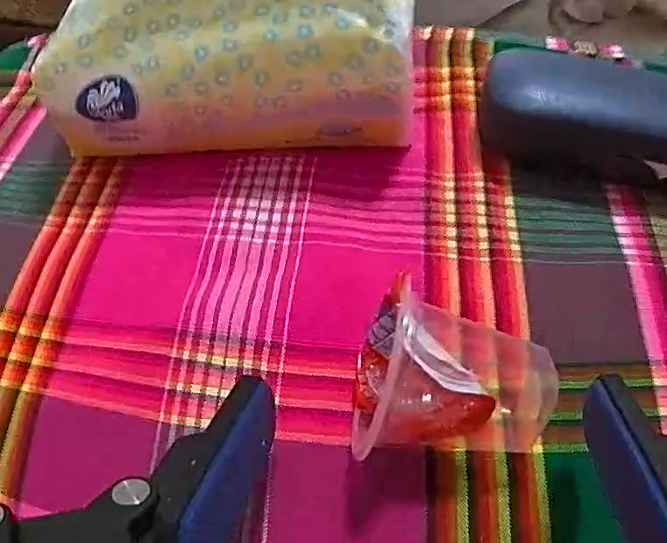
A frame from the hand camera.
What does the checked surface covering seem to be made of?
It seems to be made of woven fabric.
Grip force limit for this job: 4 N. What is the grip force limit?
4 N
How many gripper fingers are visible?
Two fingers
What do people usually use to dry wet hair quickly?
A hair dryer
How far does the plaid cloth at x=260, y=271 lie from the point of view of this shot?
164 millimetres.
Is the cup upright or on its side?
The cup is lying on its side.
